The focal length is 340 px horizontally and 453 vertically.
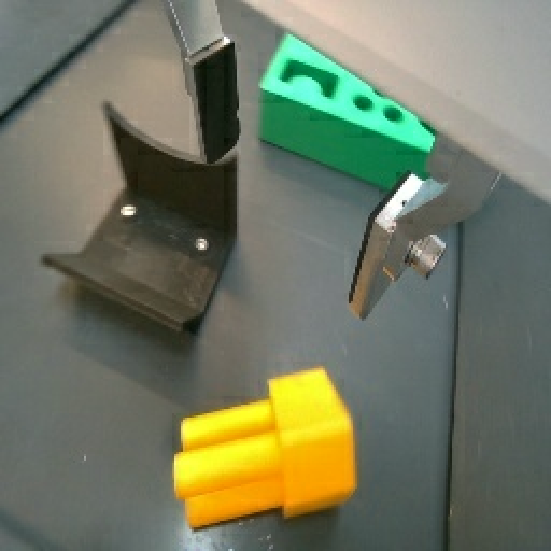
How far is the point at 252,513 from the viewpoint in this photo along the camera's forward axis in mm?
222

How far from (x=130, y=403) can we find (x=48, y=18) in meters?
0.39

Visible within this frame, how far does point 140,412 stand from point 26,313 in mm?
119

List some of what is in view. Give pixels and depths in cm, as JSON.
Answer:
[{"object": "dark fixture", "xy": [140, 227], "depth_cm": 30.9}]

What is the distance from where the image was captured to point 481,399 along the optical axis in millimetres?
245

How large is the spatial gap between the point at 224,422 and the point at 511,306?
0.23 meters

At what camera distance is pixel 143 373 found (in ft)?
0.84

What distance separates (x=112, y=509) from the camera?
8.54 inches

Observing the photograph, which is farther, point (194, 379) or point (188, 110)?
point (188, 110)

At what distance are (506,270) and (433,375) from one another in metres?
0.09

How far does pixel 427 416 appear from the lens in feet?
0.85

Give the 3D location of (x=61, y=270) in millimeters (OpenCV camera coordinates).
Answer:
(-156, -3, 251)

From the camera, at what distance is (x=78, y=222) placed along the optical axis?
1.034 ft

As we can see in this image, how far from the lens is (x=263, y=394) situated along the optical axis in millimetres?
257

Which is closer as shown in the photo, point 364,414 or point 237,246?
point 364,414

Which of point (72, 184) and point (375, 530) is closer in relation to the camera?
point (375, 530)

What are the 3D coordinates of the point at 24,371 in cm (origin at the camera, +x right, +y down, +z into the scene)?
(-18.4, 5.4, 25.1)

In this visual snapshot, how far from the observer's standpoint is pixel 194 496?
0.611 ft
